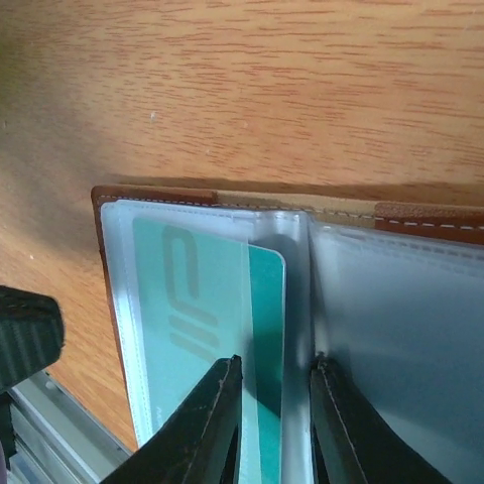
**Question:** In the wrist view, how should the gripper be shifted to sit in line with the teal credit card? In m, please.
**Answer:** Adjust 0.016 metres left and 0.016 metres up.

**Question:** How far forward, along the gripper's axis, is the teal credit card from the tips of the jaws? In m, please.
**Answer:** That'd be 0.014 metres.

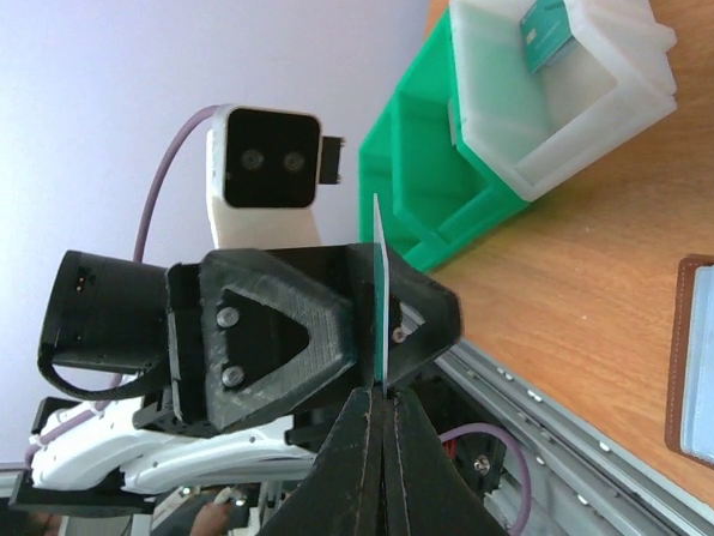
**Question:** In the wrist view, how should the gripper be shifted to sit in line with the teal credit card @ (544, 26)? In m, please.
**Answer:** Adjust 0.124 metres right and 0.066 metres up.

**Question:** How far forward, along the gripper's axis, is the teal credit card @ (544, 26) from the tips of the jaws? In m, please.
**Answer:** That'd be 0.332 metres.

